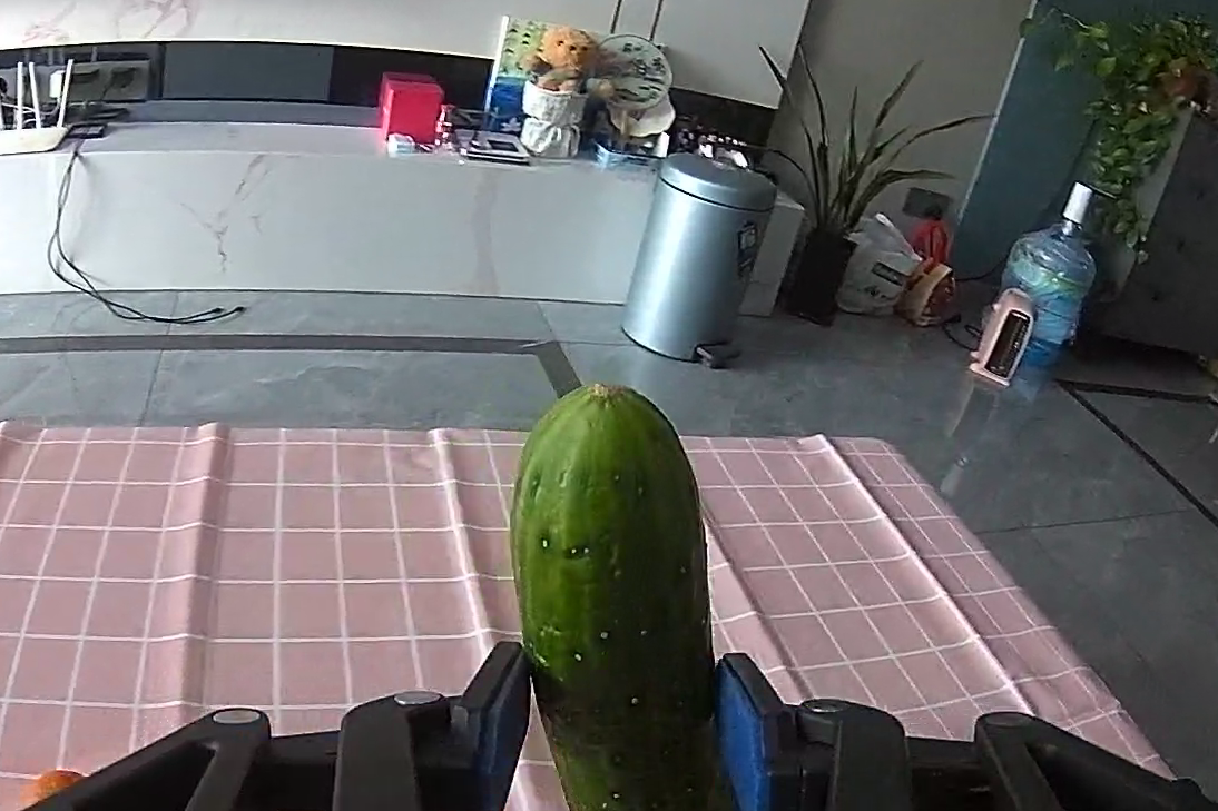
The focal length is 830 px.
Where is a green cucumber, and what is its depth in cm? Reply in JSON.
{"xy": [609, 594], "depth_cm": 12.4}
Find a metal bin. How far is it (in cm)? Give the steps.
Pixel: (698, 255)
Edges: (663, 356), (723, 165)
Apparent size = √((723 − 663)² + (356 − 165)²) = 200 px
Real size ≈ 41.8 cm
Distance = focal length × real size ÷ apparent size = 830 × 41.8 ÷ 200 = 173.5 cm
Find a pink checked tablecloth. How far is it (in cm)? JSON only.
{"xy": [69, 572], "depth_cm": 40.6}
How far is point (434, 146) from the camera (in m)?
1.61
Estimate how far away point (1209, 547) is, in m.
1.67
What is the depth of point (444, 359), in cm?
151.7
